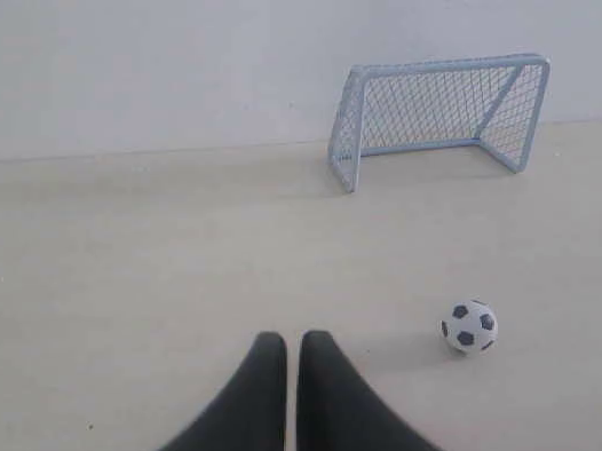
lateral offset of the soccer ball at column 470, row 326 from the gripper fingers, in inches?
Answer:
4.4 inches to the right
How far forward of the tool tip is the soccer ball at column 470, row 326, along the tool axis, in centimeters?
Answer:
22.3 centimeters
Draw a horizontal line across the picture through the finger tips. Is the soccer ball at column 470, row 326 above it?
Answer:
yes
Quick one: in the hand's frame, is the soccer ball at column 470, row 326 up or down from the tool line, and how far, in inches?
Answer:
4.0 inches down
